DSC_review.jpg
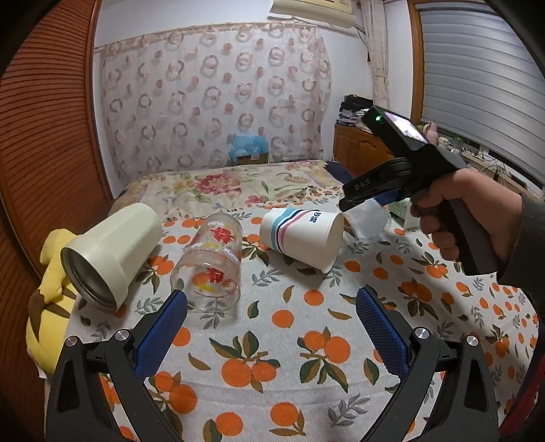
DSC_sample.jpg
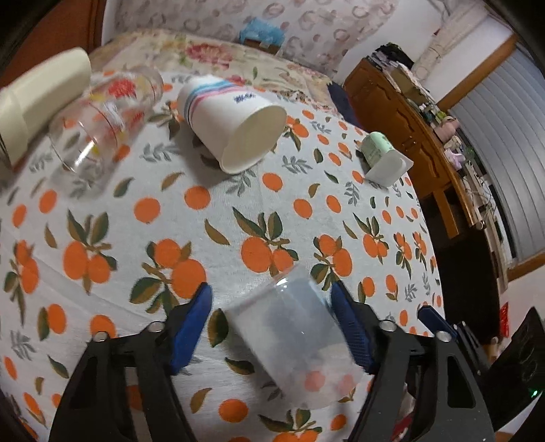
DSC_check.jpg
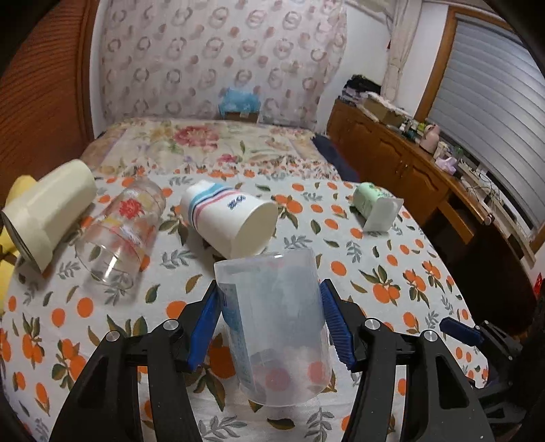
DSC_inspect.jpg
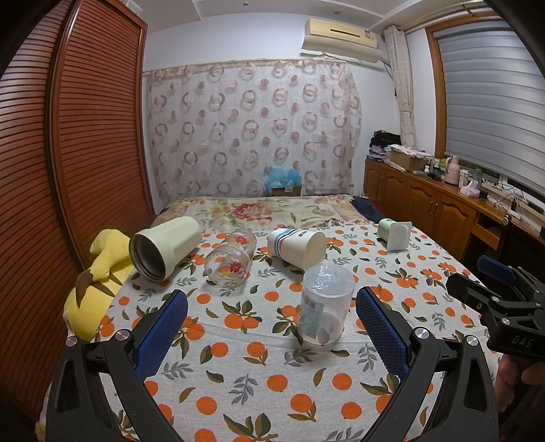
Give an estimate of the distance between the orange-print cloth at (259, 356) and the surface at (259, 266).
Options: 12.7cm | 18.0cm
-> 18.0cm
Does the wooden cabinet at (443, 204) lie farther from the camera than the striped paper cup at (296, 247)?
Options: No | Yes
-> Yes
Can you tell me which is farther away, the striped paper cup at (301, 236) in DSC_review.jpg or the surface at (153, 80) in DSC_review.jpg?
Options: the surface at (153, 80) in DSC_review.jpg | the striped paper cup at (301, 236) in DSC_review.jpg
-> the surface at (153, 80) in DSC_review.jpg
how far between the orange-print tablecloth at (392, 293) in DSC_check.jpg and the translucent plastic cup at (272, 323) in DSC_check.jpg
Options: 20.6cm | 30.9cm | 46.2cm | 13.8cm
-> 20.6cm
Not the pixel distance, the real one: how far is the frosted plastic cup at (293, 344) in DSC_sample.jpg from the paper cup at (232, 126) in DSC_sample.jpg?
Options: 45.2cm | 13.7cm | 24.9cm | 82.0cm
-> 13.7cm
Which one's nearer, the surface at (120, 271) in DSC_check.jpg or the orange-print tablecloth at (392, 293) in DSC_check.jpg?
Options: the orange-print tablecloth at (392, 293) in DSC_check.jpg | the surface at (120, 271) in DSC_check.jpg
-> the surface at (120, 271) in DSC_check.jpg
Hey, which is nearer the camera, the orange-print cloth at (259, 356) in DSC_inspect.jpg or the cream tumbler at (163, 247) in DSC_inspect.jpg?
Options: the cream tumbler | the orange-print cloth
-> the orange-print cloth
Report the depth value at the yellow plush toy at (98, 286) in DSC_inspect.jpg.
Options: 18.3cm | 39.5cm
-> 39.5cm
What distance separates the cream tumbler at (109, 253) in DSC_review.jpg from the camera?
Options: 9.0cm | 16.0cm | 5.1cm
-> 16.0cm
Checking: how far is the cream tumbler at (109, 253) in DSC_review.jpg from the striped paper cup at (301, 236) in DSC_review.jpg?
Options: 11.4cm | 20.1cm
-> 20.1cm
